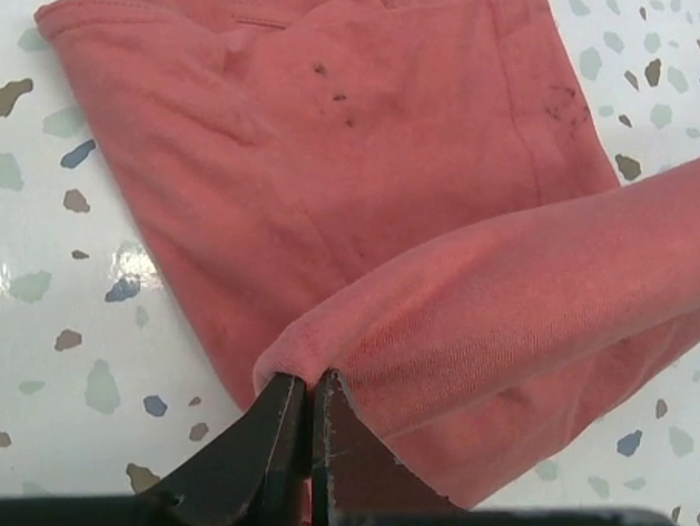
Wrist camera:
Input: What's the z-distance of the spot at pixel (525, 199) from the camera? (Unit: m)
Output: 0.311
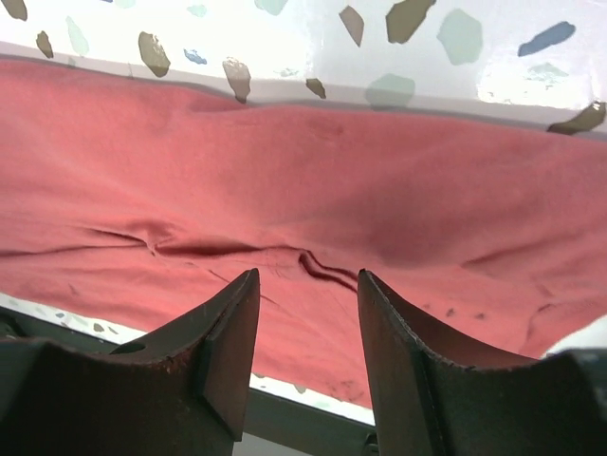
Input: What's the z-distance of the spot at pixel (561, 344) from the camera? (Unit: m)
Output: 0.211
